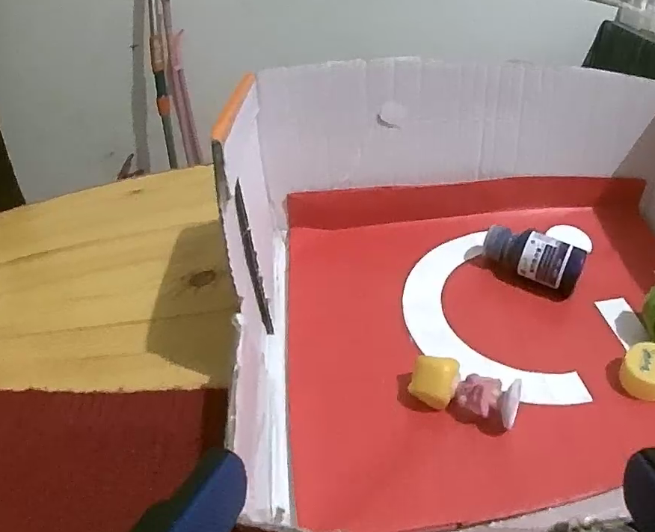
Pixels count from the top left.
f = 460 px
depth of the spot at <232, 134>: 168 mm
closer: the yellow cap near <648, 371> or the dark bottle near <534, 257>: the yellow cap
distance camera to the cardboard box near <456, 138>: 268 mm
the spot at <612, 361>-the spot at <409, 212> closer to camera: the spot at <612, 361>
lens-to-spot at <284, 491> distance: 161 mm
camera depth of the round wooden table near <82, 265>: 316 mm
which farther the spot at <344, 81> or the spot at <348, 236>: the spot at <348, 236>
